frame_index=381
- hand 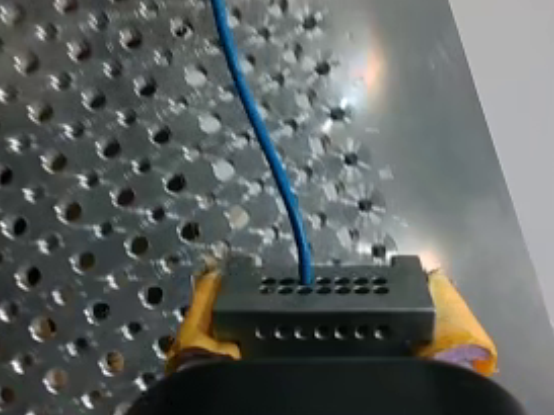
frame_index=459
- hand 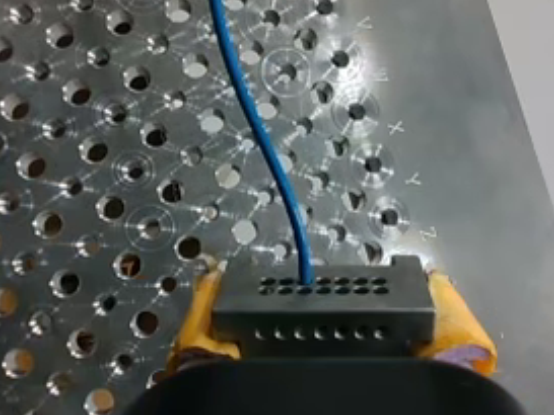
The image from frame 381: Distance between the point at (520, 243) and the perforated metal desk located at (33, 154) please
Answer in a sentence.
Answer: The distance is about 19.8 centimetres.
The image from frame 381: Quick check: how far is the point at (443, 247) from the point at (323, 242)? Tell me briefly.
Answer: roughly 5.0 centimetres
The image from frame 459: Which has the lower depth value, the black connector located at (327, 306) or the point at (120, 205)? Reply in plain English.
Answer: The black connector located at (327, 306), by the look of it.
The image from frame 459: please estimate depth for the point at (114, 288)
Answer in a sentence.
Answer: It's roughly 20.3 centimetres from the lens.
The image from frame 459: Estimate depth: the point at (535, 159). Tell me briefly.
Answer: Maybe 22.3 centimetres.
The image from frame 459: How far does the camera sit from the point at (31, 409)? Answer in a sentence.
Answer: It's about 19.7 centimetres away.
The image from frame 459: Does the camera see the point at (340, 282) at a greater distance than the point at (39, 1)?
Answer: no
